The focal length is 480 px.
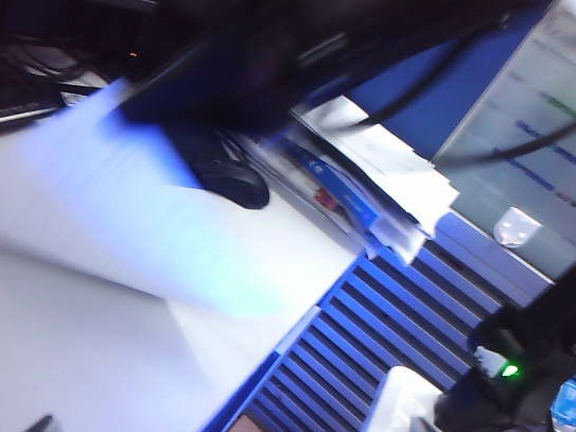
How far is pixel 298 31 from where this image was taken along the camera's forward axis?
8.18 inches

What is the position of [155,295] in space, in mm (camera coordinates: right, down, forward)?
(-119, 72, 430)

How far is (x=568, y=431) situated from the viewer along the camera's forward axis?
0.872m

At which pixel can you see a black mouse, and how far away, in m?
(233, 180), 0.633 m

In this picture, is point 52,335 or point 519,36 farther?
point 519,36

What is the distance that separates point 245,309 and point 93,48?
1.757 feet

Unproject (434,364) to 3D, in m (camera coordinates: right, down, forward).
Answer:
(0.318, 0.323, 1.045)

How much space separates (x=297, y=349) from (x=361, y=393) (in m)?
0.184

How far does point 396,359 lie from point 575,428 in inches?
13.93

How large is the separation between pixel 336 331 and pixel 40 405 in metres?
0.895

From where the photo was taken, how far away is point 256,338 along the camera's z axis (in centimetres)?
45.7

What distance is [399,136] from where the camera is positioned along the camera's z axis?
3.196 feet

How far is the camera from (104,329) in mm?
373

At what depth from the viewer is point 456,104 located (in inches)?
36.28

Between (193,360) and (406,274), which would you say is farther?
(406,274)

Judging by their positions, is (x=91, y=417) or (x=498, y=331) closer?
(x=91, y=417)

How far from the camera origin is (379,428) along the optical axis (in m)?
0.445

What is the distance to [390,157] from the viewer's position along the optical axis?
2.583 feet

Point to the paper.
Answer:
(110,208)
